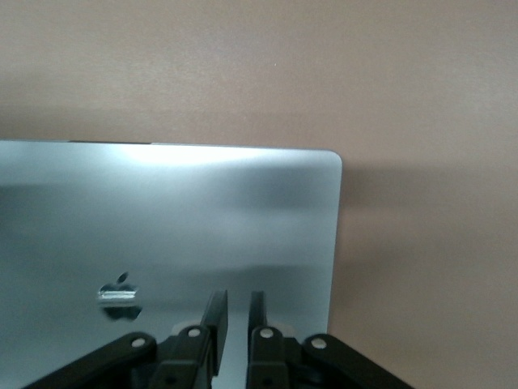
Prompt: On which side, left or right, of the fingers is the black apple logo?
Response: left

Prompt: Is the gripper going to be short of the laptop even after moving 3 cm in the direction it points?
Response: yep

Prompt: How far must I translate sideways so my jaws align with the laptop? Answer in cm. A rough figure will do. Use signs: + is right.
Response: -9

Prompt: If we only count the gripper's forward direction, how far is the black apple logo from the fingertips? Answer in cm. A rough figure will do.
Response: 6

